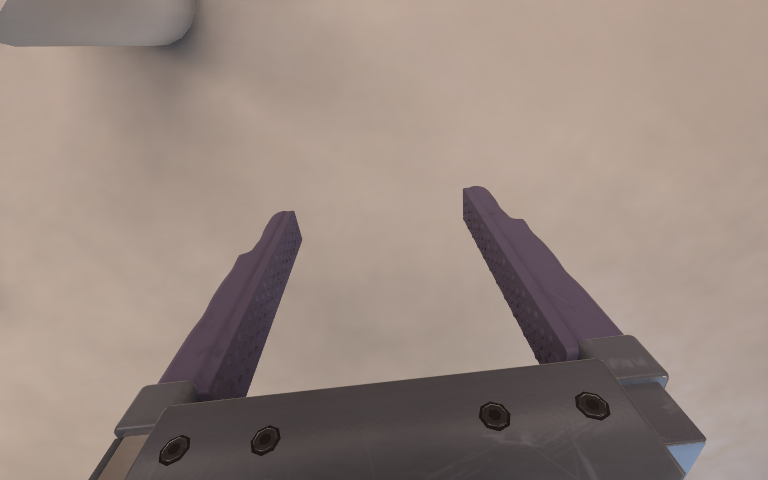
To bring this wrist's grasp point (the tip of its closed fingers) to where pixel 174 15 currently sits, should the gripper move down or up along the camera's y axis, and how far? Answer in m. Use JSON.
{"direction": "up", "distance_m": 0.129}

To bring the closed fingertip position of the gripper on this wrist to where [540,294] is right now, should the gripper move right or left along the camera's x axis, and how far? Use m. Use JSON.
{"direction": "right", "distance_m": 0.044}

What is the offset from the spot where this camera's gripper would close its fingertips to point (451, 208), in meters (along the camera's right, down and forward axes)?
(0.065, -0.017, 0.149)

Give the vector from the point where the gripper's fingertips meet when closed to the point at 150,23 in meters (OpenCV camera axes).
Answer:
(-0.133, -0.113, 0.030)

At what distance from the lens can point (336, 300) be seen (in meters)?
0.367

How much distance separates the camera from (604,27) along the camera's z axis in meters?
0.248

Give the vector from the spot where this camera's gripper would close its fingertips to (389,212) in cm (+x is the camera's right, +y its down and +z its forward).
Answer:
(0.7, -1.3, 14.9)

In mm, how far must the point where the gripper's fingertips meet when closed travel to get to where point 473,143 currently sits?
158

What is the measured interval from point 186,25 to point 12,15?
0.120 metres

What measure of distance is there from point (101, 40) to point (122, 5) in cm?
2.3

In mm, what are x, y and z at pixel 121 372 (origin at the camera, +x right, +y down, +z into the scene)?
(-318, 160, 413)

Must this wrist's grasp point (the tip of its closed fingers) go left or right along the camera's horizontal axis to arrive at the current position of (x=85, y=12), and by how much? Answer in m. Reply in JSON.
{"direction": "left", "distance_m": 0.130}

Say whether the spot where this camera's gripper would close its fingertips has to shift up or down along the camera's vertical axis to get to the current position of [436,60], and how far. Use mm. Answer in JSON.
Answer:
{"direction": "up", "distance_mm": 122}

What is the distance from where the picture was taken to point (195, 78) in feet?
0.843

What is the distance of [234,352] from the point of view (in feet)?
0.303

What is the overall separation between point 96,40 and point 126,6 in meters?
0.024

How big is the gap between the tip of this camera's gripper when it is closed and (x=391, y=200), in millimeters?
145

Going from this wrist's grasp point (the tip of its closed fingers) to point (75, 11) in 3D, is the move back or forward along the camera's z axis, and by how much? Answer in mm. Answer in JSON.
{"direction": "back", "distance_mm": 21}

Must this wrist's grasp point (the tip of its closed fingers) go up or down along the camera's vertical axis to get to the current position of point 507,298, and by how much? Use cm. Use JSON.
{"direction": "down", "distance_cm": 3.2}

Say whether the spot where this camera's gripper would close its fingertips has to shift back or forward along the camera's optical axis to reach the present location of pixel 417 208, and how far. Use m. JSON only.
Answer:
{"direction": "forward", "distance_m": 0.148}
